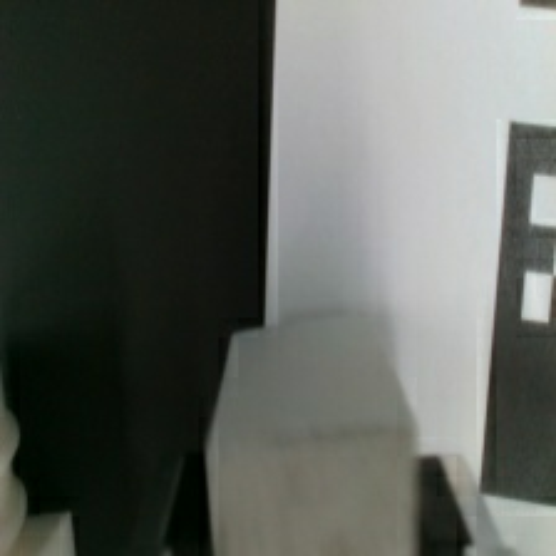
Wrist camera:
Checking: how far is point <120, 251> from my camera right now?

I'd estimate 101 mm.

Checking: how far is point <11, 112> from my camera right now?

I'd estimate 100 mm.

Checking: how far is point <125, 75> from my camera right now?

I'd estimate 98 mm.

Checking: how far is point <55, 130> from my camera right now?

I'd estimate 100 mm.

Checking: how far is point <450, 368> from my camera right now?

I'd estimate 99 mm.

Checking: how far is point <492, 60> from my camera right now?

I'd estimate 93 mm.

